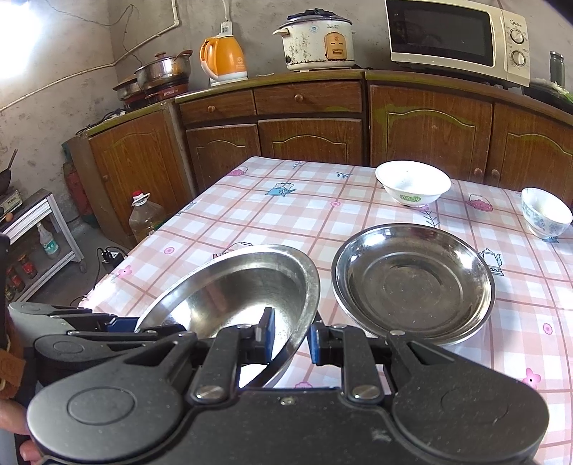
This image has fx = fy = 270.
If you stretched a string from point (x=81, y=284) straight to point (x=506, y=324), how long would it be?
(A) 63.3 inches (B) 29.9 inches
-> (A)
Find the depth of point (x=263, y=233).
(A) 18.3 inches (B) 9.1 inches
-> (A)
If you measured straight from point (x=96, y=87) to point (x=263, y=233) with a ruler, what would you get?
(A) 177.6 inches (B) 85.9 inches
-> (B)
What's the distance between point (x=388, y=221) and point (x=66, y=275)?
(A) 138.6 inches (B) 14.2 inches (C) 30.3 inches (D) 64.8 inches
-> (D)
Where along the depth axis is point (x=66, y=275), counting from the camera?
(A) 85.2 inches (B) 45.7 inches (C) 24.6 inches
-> (B)
